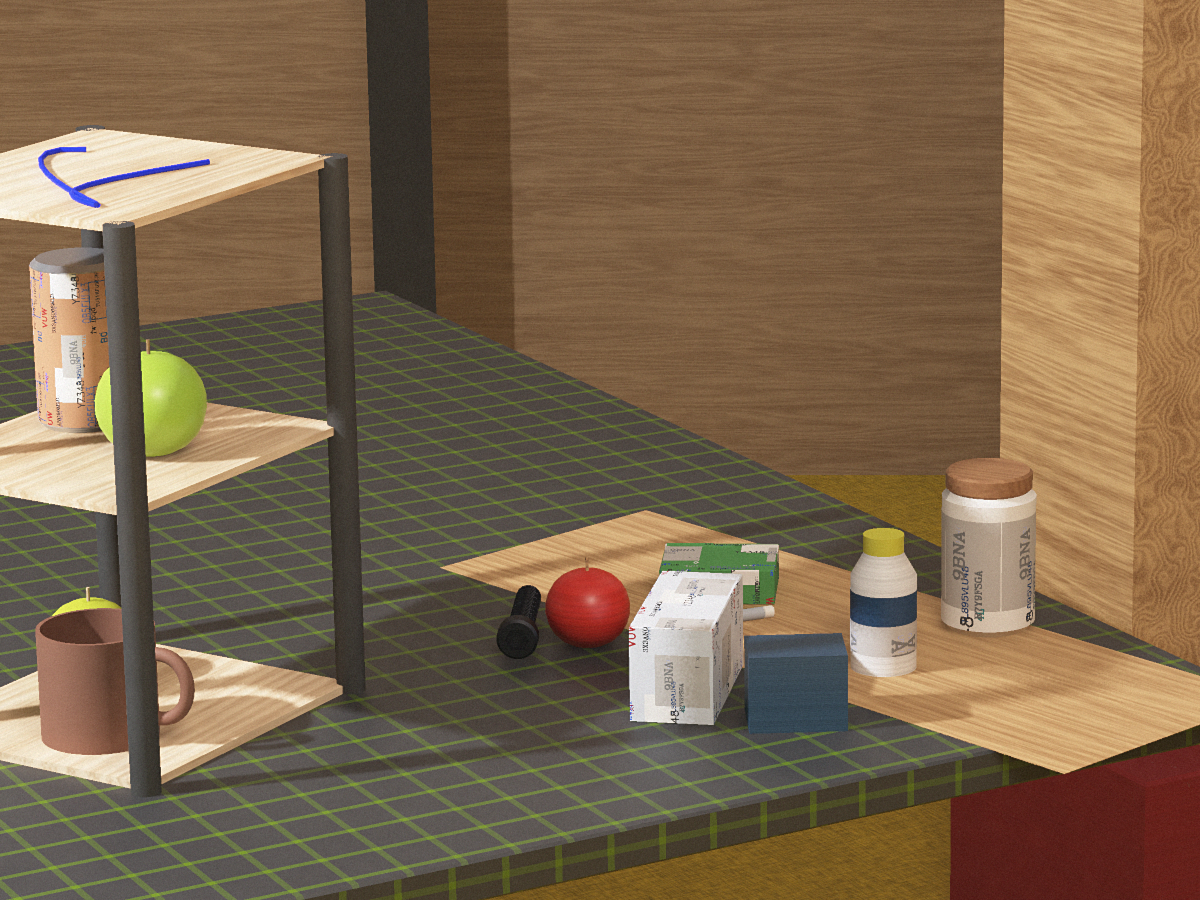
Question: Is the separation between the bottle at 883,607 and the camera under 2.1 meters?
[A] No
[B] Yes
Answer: A

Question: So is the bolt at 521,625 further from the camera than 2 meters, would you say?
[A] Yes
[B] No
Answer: A

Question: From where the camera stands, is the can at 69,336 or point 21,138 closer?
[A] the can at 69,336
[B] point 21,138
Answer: A

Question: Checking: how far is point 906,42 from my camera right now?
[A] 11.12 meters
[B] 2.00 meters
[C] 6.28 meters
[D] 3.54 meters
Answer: C

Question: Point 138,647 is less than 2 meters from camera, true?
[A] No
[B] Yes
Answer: A

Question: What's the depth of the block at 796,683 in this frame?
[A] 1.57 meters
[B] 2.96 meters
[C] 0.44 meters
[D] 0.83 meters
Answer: B

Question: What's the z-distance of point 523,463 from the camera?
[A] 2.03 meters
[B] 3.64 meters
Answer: B

